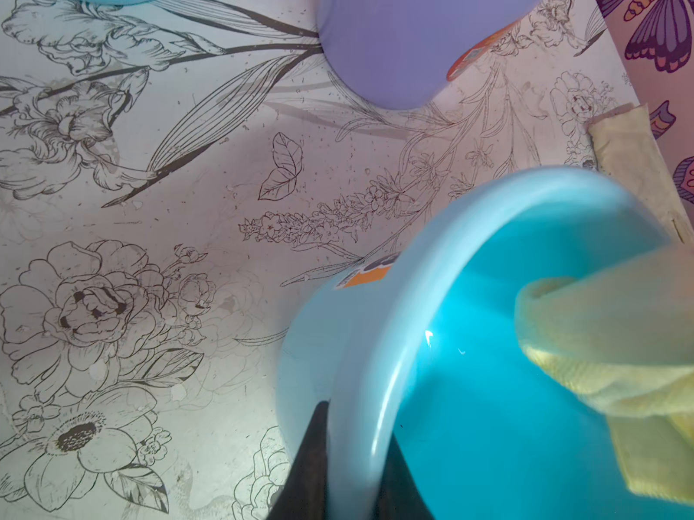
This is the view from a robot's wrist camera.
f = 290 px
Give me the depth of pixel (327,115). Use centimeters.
about 29.4 cm

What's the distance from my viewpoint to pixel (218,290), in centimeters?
about 24.6 cm

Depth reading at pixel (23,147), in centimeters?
about 22.1 cm

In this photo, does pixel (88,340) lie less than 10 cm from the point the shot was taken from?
no

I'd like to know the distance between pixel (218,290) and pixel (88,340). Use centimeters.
about 9.4 cm

